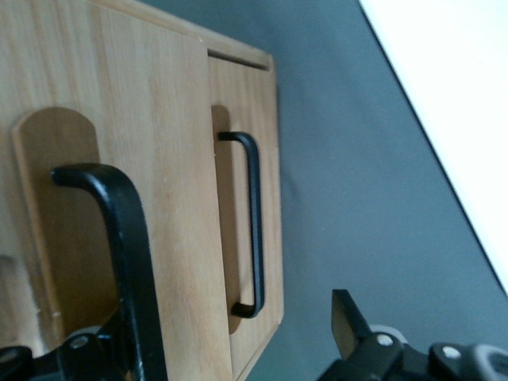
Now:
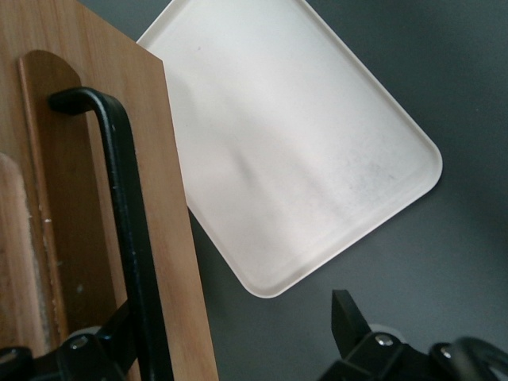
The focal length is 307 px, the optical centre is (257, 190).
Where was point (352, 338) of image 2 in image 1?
on the gripper
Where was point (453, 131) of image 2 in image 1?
out of view
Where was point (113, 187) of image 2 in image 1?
moved
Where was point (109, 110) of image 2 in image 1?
moved
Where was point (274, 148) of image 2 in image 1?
out of view
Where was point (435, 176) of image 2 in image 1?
out of view
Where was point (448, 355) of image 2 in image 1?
on the gripper
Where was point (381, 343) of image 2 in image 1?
on the gripper
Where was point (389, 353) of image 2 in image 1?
on the gripper
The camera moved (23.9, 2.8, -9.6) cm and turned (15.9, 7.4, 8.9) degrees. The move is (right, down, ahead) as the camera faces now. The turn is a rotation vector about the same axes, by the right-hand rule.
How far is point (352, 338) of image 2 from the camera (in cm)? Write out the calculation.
Same point in image 1: it moves with the camera, so can't triangulate
Depth ≈ 10.4 cm
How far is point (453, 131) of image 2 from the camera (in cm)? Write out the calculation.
Same point in image 1: out of view, so can't triangulate
Depth ≈ 31.1 cm
